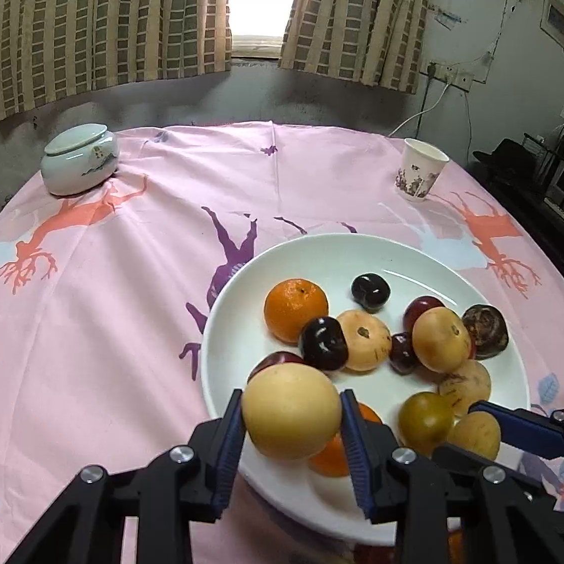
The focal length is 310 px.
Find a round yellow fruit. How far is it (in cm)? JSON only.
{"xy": [290, 403], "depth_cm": 9.9}
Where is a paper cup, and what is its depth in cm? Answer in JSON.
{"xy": [423, 161], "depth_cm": 36.3}
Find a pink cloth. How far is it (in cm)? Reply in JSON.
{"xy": [56, 358], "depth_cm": 19.6}
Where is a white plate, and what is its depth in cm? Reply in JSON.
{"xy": [237, 338], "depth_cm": 21.3}
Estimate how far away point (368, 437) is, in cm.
8.8
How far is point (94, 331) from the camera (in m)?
0.218
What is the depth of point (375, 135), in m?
0.579
